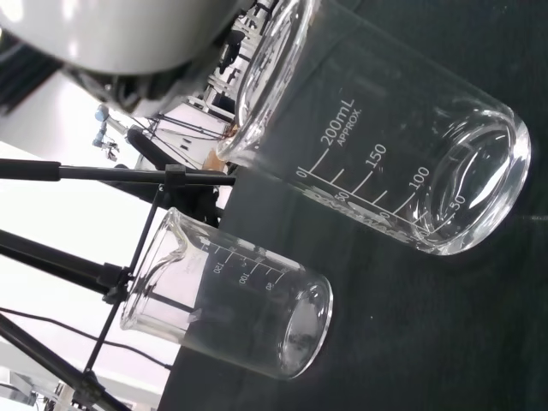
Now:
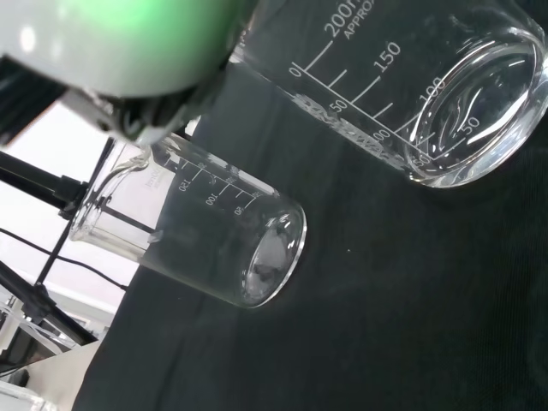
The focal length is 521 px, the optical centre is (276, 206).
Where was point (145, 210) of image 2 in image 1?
[185, 295]
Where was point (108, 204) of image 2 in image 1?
[153, 290]
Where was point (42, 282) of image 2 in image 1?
[91, 369]
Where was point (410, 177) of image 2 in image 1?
[417, 248]
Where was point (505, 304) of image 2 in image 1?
[506, 359]
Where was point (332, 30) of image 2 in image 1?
[327, 140]
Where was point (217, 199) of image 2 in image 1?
[248, 277]
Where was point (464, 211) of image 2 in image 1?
[466, 276]
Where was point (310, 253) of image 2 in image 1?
[338, 320]
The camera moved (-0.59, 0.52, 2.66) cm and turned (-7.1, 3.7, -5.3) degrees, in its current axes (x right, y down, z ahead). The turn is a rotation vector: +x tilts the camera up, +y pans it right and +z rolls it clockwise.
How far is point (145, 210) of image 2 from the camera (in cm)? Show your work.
Same point in image 1: (185, 295)
Lens distortion: small
Corrected for the turn = (185, 295) rotated by (7.1, -3.7, 5.3) degrees = (146, 220)
Shift in y = 220 - 210 = 10 px
Pixels from centre = 220 - 206 = 14 px
Depth = (focal length * move down - pixels from centre * move ahead) / shift = (521 * 0.52 - 14 * 2.66) / 10 = (270.92 - 37.24) / 10 = 233.68 / 10 = 23.4 cm
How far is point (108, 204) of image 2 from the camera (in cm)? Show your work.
Same point in image 1: (153, 290)
Lens distortion: small
Corrected for the turn = (153, 290) rotated by (7.1, -3.7, 5.3) degrees = (114, 212)
Shift in y = 212 - 204 = 8 px, too small to triangulate
Depth by eye ≈ 22.0 cm
